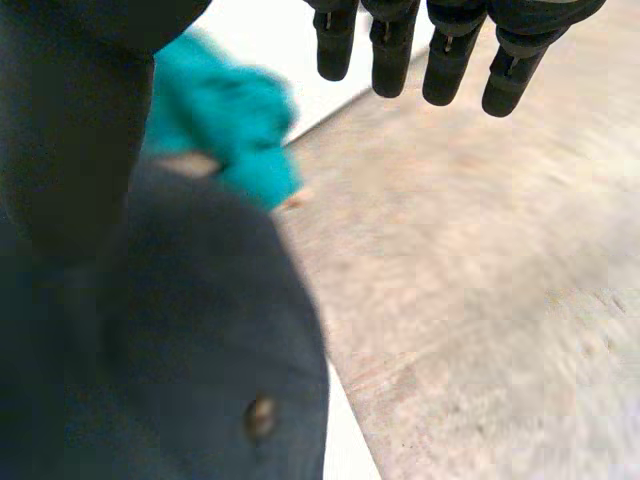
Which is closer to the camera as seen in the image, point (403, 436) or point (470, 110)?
point (403, 436)

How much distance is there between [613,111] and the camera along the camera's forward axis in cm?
65.9

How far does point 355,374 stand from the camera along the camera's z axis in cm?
67.5

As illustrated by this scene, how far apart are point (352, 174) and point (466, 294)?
1.146 ft

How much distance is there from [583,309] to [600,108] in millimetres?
357

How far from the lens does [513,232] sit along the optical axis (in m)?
0.653

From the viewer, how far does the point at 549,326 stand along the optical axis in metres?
0.577

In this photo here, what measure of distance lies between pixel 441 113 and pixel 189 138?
0.566 metres

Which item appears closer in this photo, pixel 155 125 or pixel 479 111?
pixel 155 125

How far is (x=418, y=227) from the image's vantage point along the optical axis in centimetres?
73.2

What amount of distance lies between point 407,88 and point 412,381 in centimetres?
61.7

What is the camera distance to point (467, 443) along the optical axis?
1.850 feet

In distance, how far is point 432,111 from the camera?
2.698 ft

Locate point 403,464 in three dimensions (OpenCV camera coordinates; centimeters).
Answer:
(13.1, 34.3, 58.8)

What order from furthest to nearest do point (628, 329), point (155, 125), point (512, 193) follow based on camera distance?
point (512, 193) > point (628, 329) > point (155, 125)

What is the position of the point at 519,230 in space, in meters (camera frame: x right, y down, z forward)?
(0.337, -0.010, 0.651)

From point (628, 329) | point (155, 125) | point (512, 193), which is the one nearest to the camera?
point (155, 125)

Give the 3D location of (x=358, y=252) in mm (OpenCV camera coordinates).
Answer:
(81, 31, 767)

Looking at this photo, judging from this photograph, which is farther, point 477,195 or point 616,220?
point 477,195

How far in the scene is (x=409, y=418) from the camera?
61.1 cm

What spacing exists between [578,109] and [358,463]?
27.11 inches

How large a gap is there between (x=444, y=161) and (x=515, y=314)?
0.316 meters

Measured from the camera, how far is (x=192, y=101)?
1.364 ft
